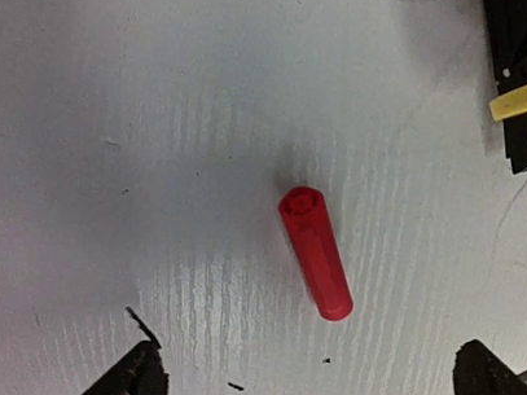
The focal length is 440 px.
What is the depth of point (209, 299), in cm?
11.9
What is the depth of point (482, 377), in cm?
8.0
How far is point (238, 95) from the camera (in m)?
0.11
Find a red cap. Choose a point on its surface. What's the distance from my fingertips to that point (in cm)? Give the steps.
Where the fingertips would meet: pixel (317, 362), depth: about 9.4 cm
Red cap: pixel (304, 213), depth: about 11.9 cm
Forward = object depth - fingertip depth = 11.9 - 9.4 = 2.5 cm
Right of the fingertips: about -0.3 cm
Down from the fingertips: about -3.2 cm
Total distance = sqrt(forward^2 + right^2 + down^2) = sqrt(2.5^2 + (-0.3)^2 + (-3.2)^2) = 4.1 cm
